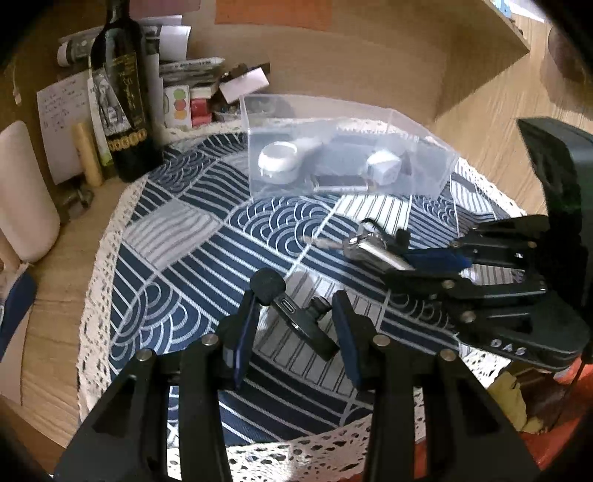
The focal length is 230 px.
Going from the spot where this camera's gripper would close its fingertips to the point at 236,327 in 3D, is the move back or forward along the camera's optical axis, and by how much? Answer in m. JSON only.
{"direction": "back", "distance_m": 0.044}

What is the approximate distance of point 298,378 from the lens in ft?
0.36

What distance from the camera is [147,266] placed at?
14.0cm

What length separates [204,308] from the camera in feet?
0.42

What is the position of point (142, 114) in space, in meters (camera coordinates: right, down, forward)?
(-0.177, -0.144, 0.190)

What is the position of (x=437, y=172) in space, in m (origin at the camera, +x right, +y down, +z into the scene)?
(0.176, -0.083, 0.235)

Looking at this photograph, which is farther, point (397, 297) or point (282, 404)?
point (397, 297)

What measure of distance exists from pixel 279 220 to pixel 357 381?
0.15 meters

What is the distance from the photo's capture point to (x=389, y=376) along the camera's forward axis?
5.8 cm

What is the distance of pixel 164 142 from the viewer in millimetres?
264

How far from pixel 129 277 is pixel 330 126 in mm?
369

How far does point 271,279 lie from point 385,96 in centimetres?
48.3

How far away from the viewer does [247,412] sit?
0.301ft

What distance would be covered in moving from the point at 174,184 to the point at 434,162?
29.8 cm

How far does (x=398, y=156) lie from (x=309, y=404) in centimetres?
23.0

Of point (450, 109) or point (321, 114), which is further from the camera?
point (450, 109)

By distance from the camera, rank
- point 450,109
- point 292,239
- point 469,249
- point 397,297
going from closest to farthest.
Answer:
point 469,249 → point 397,297 → point 292,239 → point 450,109

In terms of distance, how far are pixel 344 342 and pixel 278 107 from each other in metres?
0.32

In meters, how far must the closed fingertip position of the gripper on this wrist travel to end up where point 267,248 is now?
0.06

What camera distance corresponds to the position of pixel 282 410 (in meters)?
0.10

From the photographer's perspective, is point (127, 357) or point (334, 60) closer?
point (127, 357)

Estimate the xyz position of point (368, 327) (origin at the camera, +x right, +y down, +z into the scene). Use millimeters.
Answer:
(31, 37, 87)

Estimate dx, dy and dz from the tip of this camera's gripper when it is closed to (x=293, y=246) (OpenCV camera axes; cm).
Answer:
(-0.2, -2.9, 5.0)

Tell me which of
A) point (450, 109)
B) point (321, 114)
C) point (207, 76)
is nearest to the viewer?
point (207, 76)

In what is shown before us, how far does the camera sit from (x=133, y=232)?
164 millimetres

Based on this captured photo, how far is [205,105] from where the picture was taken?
10.36 inches

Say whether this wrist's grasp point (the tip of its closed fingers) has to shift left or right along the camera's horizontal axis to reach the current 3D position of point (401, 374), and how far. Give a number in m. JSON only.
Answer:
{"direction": "right", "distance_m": 0.034}
